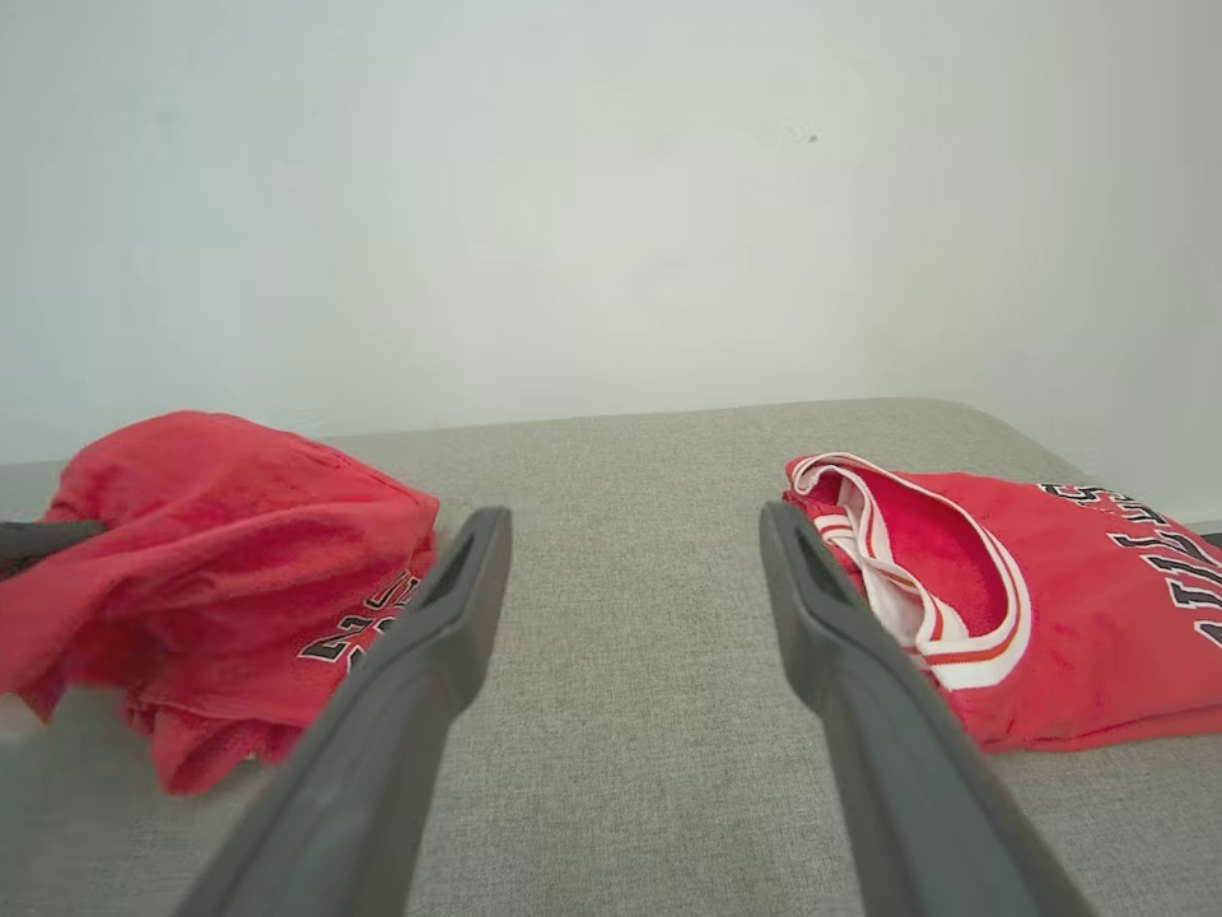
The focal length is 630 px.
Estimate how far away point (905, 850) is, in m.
0.06
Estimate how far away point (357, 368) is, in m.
0.62
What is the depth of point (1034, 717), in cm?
21.3
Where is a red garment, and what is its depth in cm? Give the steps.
Pixel: (218, 606)
Edge pixels: (135, 727), (239, 419)
Size in pixels = √((239 − 135)² + (727 − 419)²) = 325 px
Actual size ≈ 12.2 cm
Depth = focal length × actual size / size in pixels = 630 × 12.2 / 325 = 23.6 cm
